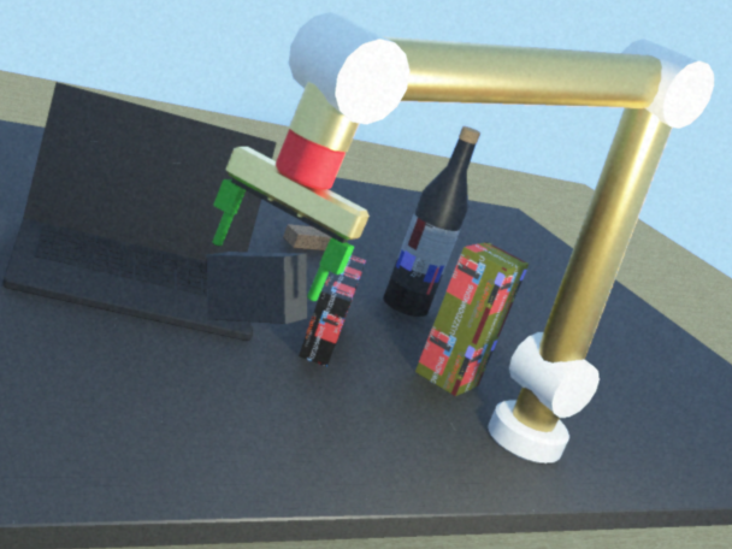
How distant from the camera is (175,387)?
1229mm

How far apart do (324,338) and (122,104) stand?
0.45 meters

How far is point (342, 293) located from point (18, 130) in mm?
797

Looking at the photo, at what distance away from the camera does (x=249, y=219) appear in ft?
5.17

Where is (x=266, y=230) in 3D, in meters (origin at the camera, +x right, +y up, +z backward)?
(-0.169, 0.075, -1.815)

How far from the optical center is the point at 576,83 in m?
1.09

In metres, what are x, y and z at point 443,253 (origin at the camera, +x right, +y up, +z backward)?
(0.119, 0.032, -1.644)

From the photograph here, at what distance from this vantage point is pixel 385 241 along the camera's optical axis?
197.4cm

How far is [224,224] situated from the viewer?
1.02m

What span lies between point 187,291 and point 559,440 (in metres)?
0.53

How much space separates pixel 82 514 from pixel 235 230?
673 millimetres

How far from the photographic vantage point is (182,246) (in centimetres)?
155.8

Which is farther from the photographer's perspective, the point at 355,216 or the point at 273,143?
the point at 273,143

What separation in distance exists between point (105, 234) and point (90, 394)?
0.42 m

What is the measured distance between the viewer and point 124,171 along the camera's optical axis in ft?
4.98

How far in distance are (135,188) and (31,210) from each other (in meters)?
0.15

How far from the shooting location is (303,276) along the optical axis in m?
1.02

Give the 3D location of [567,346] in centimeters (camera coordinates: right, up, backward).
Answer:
(24.7, -8.8, -131.3)

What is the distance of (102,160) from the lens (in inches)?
59.40
